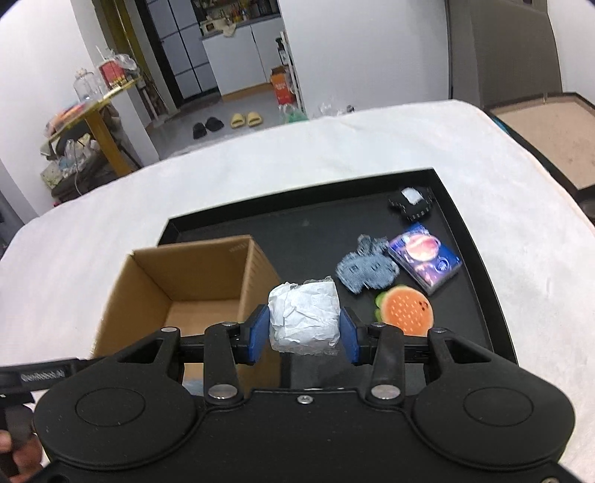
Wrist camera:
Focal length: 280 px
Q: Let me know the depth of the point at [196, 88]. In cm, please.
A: 258.5 centimetres
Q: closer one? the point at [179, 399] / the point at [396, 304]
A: The point at [179, 399]
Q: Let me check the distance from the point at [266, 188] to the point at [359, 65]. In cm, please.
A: 118.0 centimetres
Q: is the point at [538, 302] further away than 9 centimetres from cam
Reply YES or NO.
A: YES
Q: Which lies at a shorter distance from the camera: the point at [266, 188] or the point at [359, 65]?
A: The point at [266, 188]
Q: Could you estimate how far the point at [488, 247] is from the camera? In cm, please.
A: 27.1 centimetres
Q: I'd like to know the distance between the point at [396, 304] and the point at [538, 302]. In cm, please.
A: 16.6 centimetres
